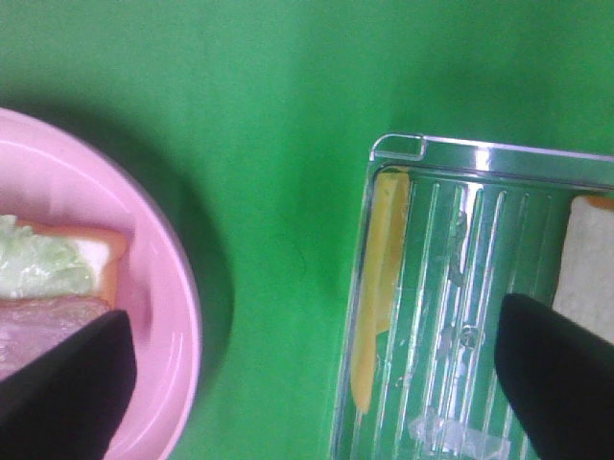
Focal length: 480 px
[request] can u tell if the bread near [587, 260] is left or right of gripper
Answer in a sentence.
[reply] To center on the bread near [587, 260], the arm must translate right.
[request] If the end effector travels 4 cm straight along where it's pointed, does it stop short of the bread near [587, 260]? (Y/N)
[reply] Y
